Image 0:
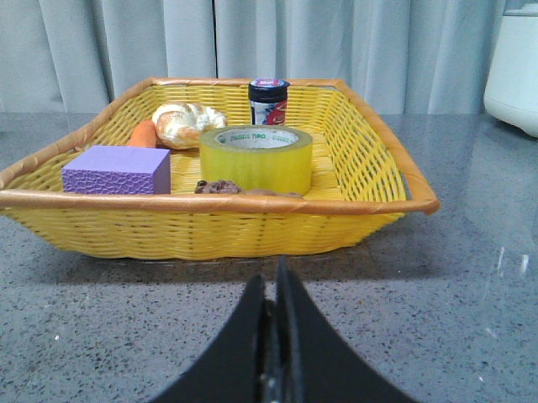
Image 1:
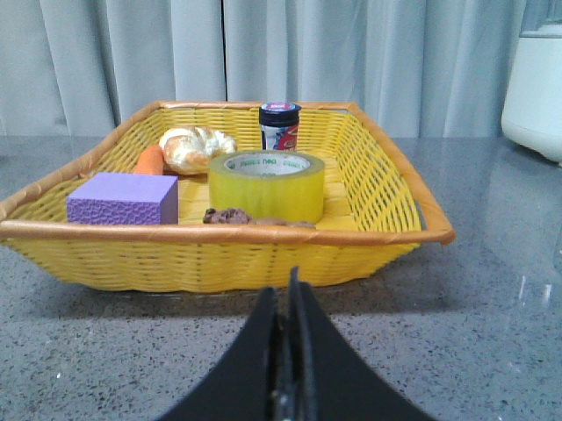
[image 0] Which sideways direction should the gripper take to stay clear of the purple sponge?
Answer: right
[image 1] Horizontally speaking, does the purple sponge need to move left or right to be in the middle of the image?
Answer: right
